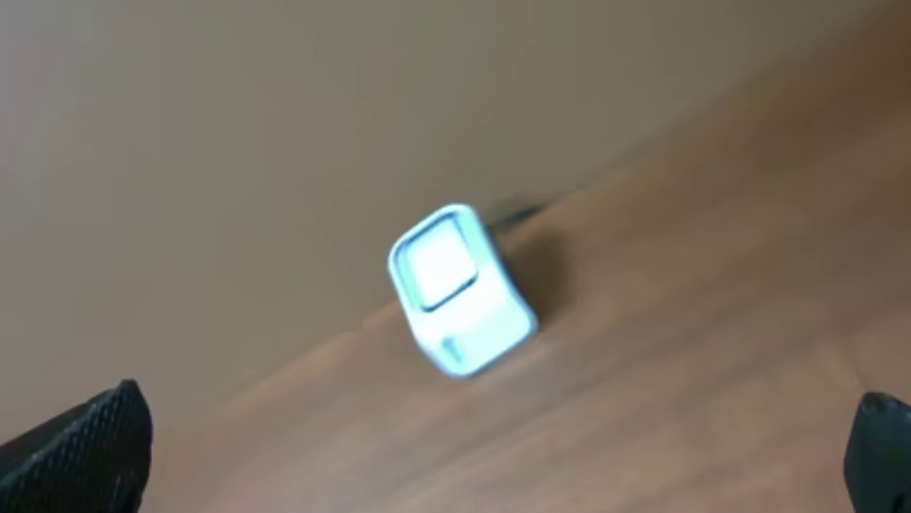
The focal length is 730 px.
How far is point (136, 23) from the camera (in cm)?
59.1
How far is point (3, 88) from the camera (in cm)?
60.7
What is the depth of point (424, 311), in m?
0.62
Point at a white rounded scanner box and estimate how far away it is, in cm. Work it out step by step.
Pixel: (464, 306)
Opposite edges: (419, 226), (493, 360)
Apparent size = sqrt((493 - 419)^2 + (360 - 226)^2) = 153 px
True size: about 13.9 cm
Depth = focal length * true size / apparent size = 730 * 13.9 / 153 = 66.3 cm
